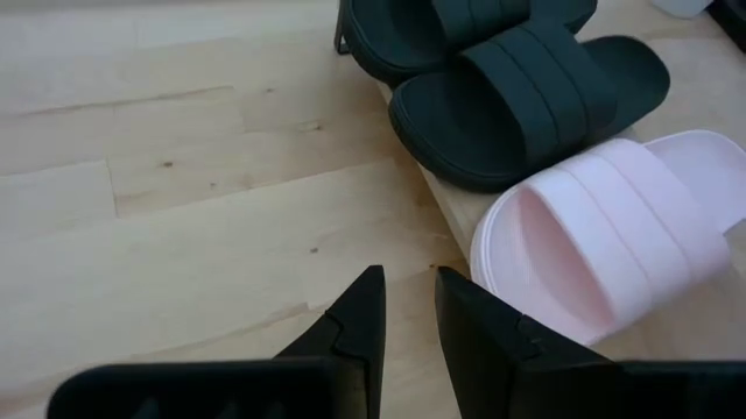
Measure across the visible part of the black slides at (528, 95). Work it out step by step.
Physical size ≈ 8.7 cm
Opposite edges: (498, 35), (560, 159)
Size in pixels = √((560 − 498)² + (159 − 35)²) = 139 px
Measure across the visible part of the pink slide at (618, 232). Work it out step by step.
Physical size ≈ 9.0 cm
Opposite edges: (578, 156), (656, 305)
Size in pixels = √((656 − 578)² + (305 − 156)²) = 168 px
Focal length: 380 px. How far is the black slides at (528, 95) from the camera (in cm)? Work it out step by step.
Distance from the camera = focal length × physical size / size in pixels = 380 × 8.7 / 139 = 23.8 cm
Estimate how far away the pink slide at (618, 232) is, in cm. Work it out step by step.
Distance from the camera = focal length × physical size / size in pixels = 380 × 9.0 / 168 = 20.4 cm
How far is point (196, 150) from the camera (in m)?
0.267
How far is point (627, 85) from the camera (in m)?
0.279
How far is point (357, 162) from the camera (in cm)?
29.3
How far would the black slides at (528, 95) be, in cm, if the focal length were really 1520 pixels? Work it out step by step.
Distance from the camera = focal length × physical size / size in pixels = 1520 × 8.7 / 139 = 95.1 cm
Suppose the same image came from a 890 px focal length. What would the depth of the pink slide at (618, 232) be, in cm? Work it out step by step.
Distance from the camera = focal length × physical size / size in pixels = 890 × 9.0 / 168 = 47.7 cm
